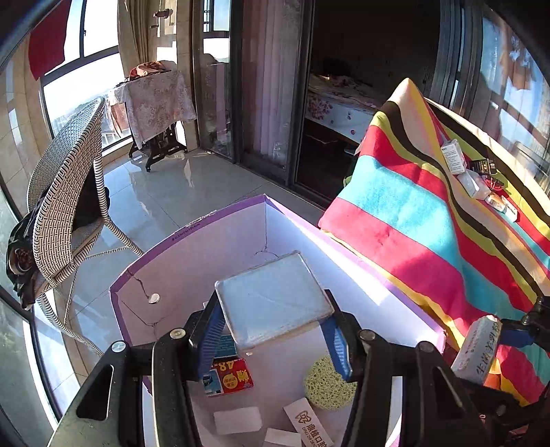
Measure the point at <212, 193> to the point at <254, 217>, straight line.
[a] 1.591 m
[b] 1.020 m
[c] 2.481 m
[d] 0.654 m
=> [b]
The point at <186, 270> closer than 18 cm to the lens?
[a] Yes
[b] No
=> [b]
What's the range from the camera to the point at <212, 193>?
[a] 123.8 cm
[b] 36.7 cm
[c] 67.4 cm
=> [a]
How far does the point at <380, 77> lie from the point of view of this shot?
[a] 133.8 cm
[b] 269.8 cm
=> [b]
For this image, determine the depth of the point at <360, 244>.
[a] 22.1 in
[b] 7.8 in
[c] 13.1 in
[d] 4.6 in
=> [b]
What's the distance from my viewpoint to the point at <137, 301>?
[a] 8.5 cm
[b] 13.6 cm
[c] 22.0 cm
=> [c]
